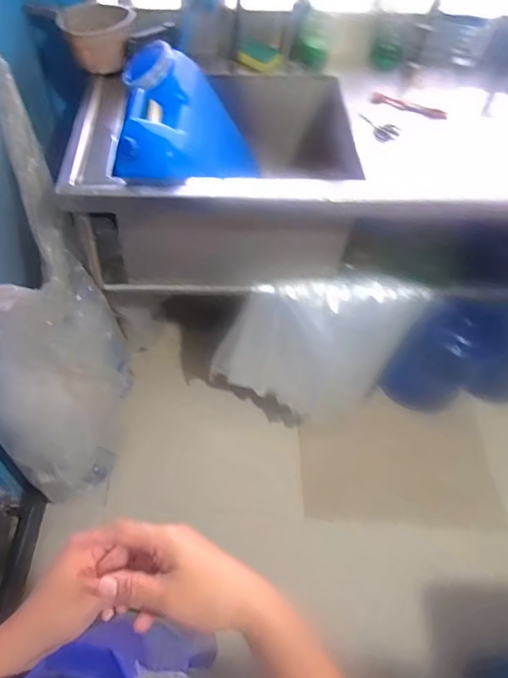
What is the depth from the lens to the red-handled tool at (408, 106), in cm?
112.1
